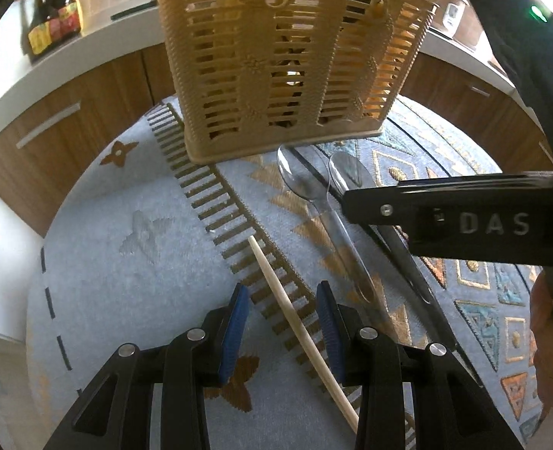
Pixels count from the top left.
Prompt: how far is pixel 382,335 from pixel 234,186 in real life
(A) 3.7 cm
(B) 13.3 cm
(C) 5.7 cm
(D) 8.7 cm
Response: (B) 13.3 cm

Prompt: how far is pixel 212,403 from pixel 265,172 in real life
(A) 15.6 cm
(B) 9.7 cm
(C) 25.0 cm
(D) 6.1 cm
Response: (A) 15.6 cm

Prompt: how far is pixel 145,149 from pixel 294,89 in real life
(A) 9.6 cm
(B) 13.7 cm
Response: (B) 13.7 cm

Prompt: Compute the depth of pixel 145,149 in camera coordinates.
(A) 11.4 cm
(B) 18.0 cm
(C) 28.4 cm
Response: (B) 18.0 cm

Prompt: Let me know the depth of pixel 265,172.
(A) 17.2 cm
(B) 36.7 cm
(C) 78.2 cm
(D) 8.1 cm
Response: (A) 17.2 cm

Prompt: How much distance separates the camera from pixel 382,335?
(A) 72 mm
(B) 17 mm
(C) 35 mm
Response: (A) 72 mm

